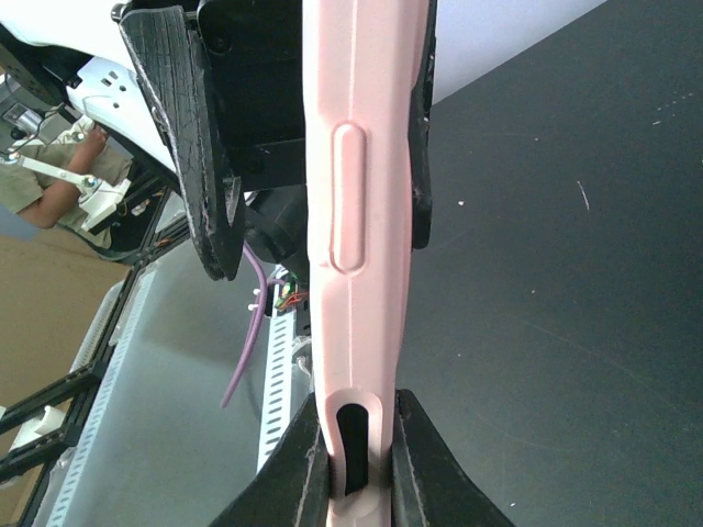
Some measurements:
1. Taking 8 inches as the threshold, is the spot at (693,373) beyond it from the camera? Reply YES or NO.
YES
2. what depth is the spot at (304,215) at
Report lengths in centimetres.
Approximately 47.7 centimetres.
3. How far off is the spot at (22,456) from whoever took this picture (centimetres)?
69.7 centimetres, roughly.
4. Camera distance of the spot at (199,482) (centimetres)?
Roughly 46.7 centimetres.
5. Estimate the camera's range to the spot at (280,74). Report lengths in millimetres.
Roughly 140 millimetres.
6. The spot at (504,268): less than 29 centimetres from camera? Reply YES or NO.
NO
